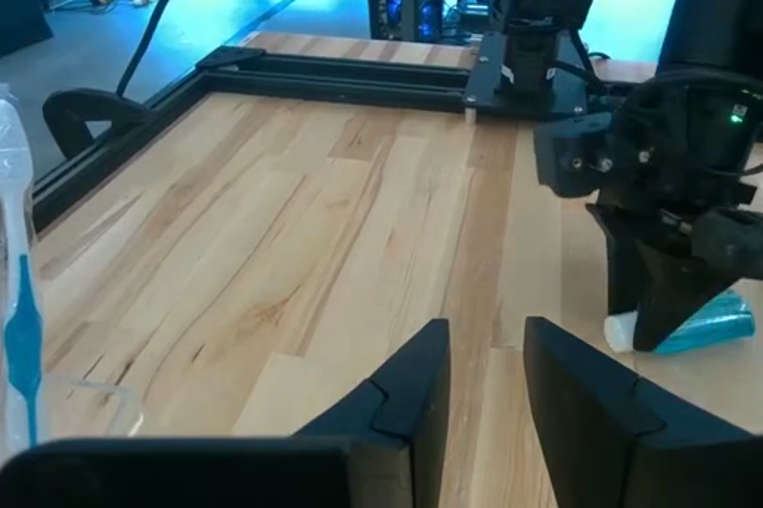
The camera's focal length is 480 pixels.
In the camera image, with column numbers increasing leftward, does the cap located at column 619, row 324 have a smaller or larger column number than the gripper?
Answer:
smaller
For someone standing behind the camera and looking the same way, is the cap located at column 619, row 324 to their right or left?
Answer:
right
